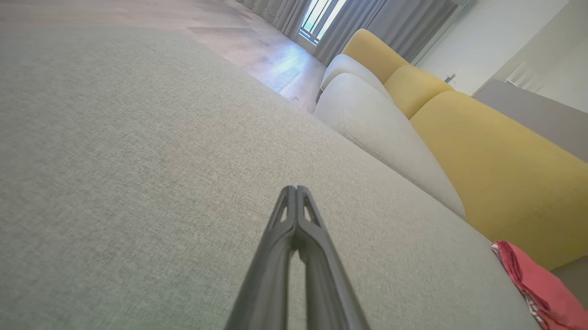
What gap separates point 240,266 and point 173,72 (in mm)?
249

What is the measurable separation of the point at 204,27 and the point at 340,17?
2264mm

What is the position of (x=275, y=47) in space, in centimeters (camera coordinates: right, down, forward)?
(-19.3, -135.5, 236.2)

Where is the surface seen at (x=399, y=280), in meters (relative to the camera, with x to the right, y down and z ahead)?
(0.108, 0.108, 0.225)

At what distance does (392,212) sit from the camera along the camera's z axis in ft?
1.01

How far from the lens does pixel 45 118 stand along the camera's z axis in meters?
0.15

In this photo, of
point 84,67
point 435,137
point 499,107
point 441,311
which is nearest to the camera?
point 84,67

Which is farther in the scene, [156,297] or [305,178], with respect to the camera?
[305,178]

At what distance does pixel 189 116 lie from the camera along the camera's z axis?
227mm

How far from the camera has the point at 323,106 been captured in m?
1.06

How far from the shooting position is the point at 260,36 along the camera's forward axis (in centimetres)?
233.7

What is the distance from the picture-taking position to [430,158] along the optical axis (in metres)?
0.86

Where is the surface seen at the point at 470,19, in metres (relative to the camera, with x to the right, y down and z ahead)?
(1.902, -1.672, 2.290)

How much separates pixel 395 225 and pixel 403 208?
0.06 m

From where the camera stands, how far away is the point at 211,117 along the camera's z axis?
244mm

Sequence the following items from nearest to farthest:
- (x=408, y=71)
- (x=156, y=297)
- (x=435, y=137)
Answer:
(x=156, y=297) → (x=435, y=137) → (x=408, y=71)

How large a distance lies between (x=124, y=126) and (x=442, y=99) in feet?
5.48

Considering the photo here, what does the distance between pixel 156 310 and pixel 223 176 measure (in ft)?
0.35

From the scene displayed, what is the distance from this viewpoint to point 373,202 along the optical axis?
0.981ft

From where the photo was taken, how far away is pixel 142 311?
4.63 inches

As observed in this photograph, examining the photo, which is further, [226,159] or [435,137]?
[435,137]

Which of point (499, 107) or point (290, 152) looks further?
point (499, 107)

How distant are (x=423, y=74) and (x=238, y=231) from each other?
85.44 inches
